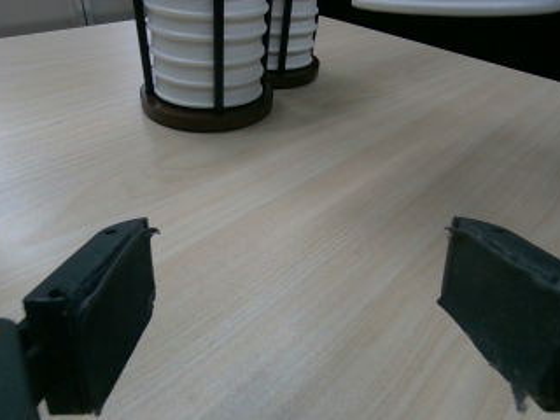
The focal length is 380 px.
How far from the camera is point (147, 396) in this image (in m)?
0.131

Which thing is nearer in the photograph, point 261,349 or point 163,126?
point 261,349

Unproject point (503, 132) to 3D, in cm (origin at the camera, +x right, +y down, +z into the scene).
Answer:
(18.4, -6.4, 31.7)

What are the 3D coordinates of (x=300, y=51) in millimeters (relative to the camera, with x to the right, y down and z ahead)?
(18, -144, 346)

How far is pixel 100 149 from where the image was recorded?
251 mm

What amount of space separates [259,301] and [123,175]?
124 mm

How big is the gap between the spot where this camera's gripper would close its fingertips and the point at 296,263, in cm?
7.5

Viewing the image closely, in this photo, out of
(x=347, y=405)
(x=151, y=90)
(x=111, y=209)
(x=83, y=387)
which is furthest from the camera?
(x=151, y=90)

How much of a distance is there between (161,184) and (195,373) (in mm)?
122

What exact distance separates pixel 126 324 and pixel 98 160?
0.190m

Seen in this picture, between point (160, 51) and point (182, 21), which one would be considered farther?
point (160, 51)

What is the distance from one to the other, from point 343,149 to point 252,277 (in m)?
0.137

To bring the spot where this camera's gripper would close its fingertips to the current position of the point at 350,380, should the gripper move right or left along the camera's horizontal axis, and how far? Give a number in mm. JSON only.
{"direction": "right", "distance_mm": 20}

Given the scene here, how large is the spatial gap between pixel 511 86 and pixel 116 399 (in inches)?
17.51

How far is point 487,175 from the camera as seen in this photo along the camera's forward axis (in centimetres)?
26.3

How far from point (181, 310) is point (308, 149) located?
0.154m

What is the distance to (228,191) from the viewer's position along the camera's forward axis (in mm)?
227

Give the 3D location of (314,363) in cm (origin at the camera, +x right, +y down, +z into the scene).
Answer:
(1.3, 5.9, 14.7)

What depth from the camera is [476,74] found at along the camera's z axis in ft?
1.388

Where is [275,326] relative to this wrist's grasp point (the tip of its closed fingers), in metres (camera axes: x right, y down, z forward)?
(-0.008, 0.041, 0.044)

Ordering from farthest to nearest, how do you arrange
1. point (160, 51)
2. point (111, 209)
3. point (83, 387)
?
point (160, 51) > point (111, 209) > point (83, 387)

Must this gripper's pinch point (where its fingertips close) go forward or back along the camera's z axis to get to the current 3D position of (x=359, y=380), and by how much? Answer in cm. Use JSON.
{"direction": "forward", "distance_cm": 2.9}

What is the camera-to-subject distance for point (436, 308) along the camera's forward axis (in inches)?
6.75

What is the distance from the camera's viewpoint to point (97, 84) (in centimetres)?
33.1

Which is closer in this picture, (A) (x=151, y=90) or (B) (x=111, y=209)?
(B) (x=111, y=209)

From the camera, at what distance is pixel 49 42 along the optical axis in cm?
41.4

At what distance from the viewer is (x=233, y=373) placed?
141mm
